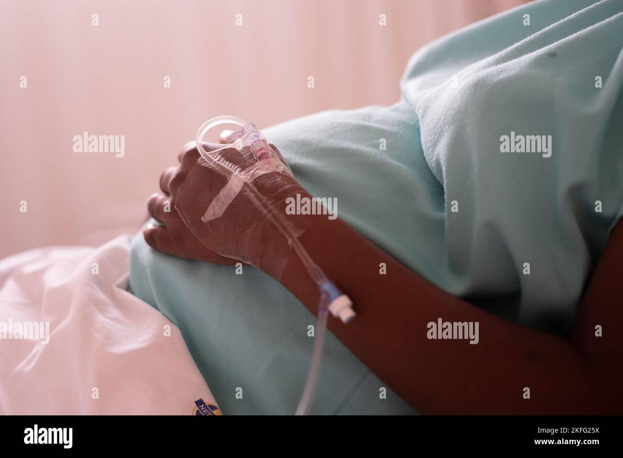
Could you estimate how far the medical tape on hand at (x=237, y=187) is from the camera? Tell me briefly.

Estimated at 471 millimeters.

